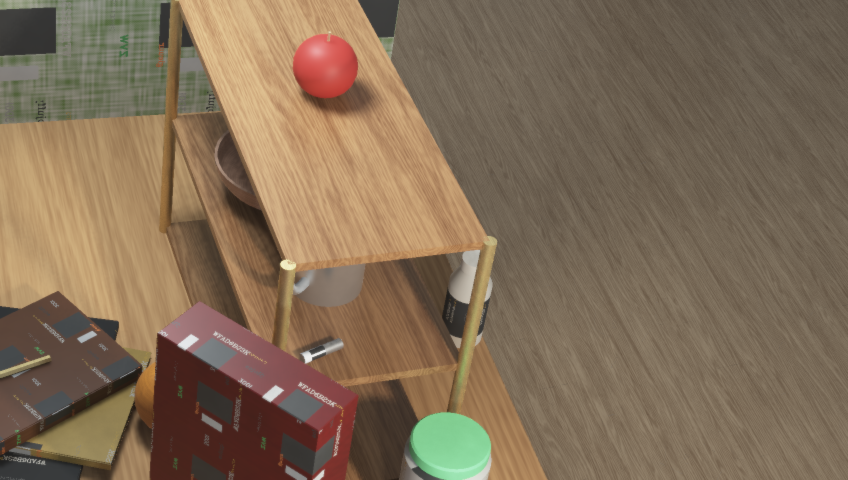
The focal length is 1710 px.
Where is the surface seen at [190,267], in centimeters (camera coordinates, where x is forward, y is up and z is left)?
(191.7, -3.1, 26.2)

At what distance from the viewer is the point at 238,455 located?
146.2 centimetres

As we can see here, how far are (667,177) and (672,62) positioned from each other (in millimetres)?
414

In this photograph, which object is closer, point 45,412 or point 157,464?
point 157,464

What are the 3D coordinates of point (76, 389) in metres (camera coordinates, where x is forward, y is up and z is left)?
(1.710, -0.149, 0.347)

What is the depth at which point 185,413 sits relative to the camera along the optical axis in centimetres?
147.7

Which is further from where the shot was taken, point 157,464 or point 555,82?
point 555,82

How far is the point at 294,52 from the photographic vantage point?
5.666 feet

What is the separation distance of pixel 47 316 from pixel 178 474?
33.5 cm

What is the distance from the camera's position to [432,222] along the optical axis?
154.8 centimetres

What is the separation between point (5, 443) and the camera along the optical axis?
64.97 inches

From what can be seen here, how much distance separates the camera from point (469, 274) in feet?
6.017

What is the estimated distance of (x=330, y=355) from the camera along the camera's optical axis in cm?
161.8

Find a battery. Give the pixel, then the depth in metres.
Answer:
(321,350), 1.608 metres

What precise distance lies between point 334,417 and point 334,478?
88mm

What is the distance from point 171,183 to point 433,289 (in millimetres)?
320

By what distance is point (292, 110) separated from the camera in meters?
1.650
